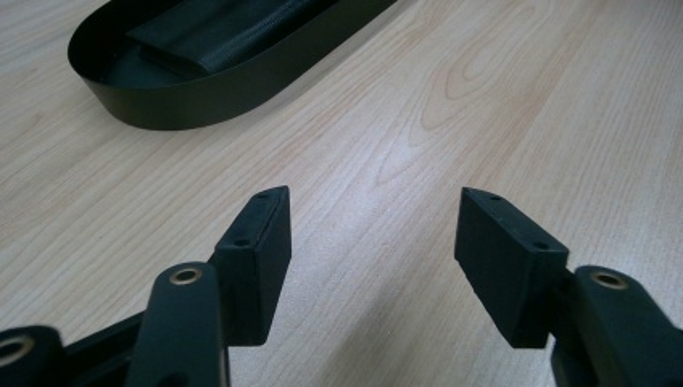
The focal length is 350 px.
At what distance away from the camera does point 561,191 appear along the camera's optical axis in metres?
0.16

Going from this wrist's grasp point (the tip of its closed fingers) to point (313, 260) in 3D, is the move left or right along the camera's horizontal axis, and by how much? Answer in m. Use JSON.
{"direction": "left", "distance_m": 0.022}

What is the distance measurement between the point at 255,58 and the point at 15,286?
158 mm

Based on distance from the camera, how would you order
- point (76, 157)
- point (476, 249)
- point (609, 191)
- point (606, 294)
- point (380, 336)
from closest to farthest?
point (606, 294) < point (476, 249) < point (380, 336) < point (609, 191) < point (76, 157)

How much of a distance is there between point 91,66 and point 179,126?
9.0 centimetres

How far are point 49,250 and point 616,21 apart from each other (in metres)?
0.36

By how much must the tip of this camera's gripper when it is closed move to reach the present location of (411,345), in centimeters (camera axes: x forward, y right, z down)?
(1.4, 1.6, 4.8)

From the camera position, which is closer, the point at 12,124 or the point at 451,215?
the point at 451,215

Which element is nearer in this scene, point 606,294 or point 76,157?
point 606,294

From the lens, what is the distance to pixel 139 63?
255mm

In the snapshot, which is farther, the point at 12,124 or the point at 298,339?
the point at 12,124

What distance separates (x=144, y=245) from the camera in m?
0.16

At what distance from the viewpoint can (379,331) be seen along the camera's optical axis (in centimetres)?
13.2

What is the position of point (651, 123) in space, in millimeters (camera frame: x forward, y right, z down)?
(180, 161, -37)

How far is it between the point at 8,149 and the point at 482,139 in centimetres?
27.9

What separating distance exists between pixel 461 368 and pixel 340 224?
0.245ft

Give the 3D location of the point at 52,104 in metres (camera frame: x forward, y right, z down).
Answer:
(0.237, -0.198, -0.061)

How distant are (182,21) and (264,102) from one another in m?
0.10

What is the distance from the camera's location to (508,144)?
18.1 centimetres

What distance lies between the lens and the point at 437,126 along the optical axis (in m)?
0.19

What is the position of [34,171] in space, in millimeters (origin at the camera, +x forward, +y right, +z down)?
(199, -176, -13)

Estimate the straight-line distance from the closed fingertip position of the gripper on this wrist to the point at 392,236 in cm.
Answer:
4.5

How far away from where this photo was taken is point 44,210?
0.594 feet

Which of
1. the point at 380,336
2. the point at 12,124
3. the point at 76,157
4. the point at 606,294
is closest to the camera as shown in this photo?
the point at 606,294

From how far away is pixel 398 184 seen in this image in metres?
0.17

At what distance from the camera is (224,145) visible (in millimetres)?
199

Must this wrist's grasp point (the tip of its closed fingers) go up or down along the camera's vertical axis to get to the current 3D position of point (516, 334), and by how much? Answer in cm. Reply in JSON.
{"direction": "down", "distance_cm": 2.3}
